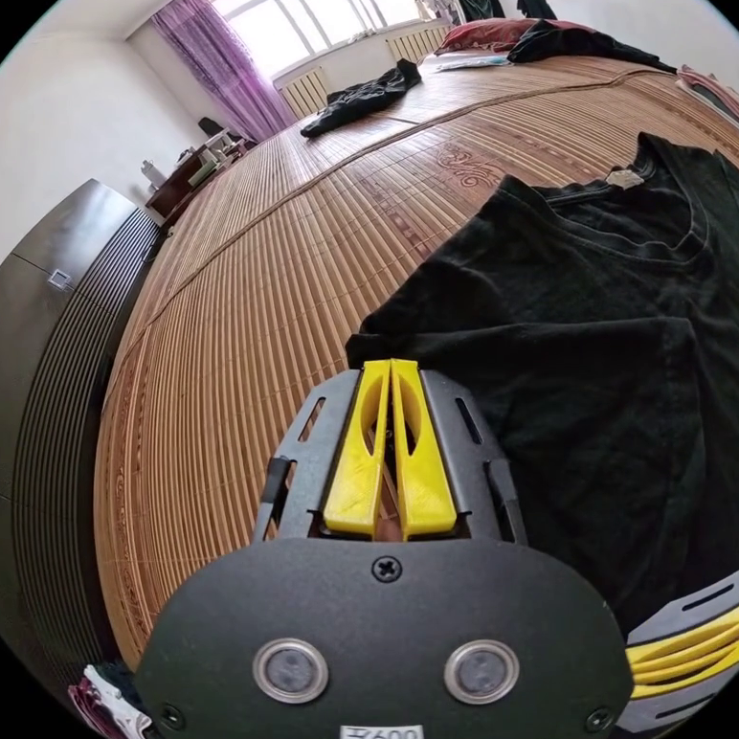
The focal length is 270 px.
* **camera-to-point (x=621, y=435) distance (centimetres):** 13.1
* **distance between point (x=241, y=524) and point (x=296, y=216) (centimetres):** 47.6
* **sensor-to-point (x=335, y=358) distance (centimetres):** 26.9
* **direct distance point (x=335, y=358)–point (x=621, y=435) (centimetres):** 25.5
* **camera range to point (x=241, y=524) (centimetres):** 24.2
